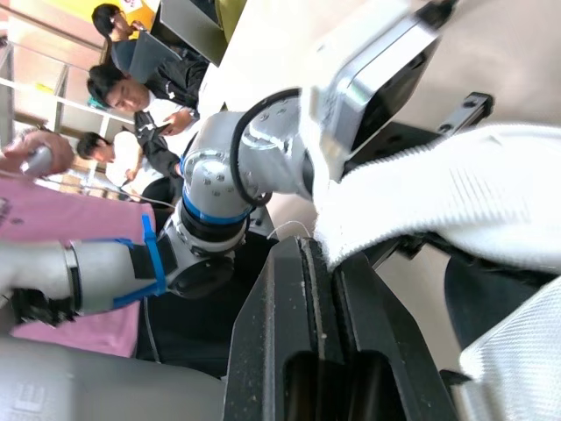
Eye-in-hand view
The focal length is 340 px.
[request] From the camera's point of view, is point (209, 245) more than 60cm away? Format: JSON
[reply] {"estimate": false}
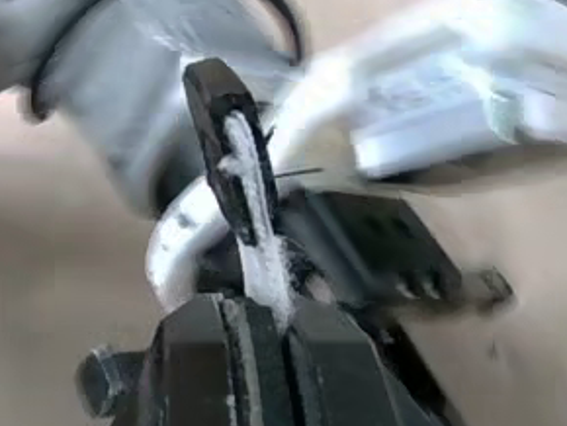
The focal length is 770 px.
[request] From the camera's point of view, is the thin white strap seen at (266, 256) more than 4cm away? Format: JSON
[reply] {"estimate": true}
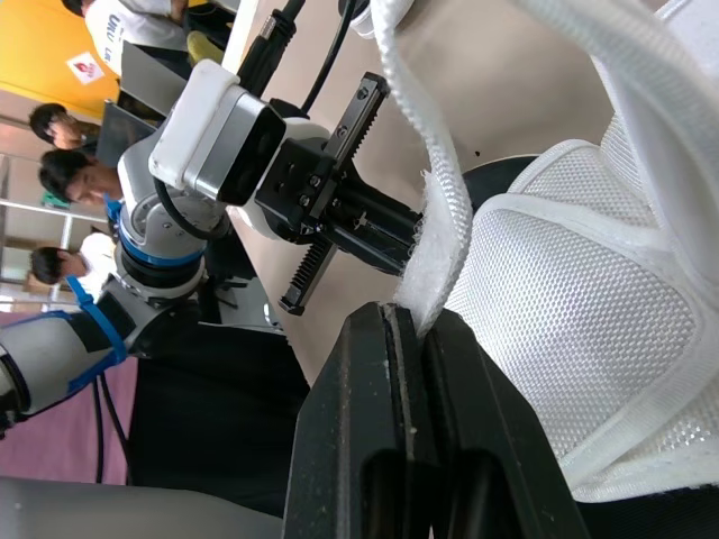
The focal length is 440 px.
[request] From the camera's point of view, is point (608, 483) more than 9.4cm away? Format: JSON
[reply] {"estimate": true}
